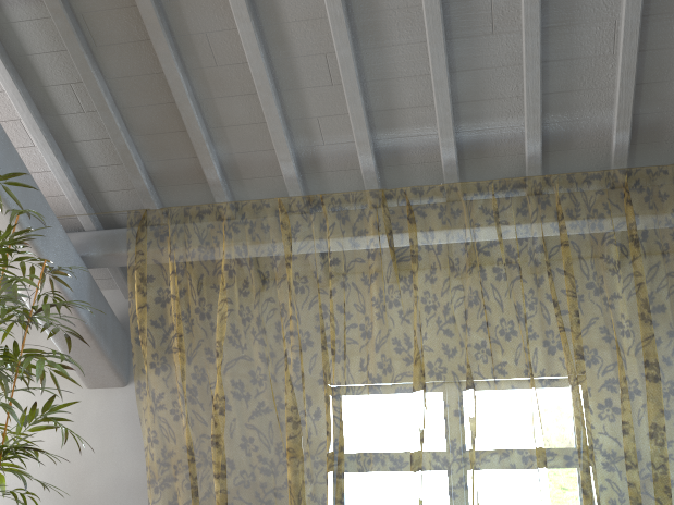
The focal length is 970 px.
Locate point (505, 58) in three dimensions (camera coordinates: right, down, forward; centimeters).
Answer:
(79, -92, 464)

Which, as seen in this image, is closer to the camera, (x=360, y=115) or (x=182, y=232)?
(x=360, y=115)

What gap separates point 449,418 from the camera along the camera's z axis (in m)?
10.7

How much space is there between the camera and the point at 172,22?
4534 mm

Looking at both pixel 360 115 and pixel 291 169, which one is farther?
pixel 291 169

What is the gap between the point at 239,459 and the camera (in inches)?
441

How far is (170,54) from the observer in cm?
461

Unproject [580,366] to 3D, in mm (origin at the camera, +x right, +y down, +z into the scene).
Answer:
(3615, 1694, 14629)

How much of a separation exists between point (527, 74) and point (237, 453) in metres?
7.60

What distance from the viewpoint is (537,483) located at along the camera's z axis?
10.2m

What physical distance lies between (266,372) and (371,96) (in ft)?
23.2

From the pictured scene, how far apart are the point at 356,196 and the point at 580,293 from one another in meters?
2.78

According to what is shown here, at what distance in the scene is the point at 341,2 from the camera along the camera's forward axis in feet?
14.2

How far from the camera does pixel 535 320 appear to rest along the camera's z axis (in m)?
10.8

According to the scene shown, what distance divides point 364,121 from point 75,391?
2717 mm

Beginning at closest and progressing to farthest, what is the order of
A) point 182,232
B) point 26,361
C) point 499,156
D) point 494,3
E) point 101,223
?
1. point 26,361
2. point 494,3
3. point 499,156
4. point 101,223
5. point 182,232

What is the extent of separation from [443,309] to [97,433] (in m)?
5.72

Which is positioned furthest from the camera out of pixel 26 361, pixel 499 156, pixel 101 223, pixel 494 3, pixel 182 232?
pixel 182 232

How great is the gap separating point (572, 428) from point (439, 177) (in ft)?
19.2

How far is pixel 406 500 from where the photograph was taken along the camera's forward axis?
34.9ft

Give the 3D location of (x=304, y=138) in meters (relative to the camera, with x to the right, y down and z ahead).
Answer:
(-0.17, -0.60, 5.11)

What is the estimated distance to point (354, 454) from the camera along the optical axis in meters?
11.0

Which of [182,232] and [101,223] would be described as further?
[182,232]
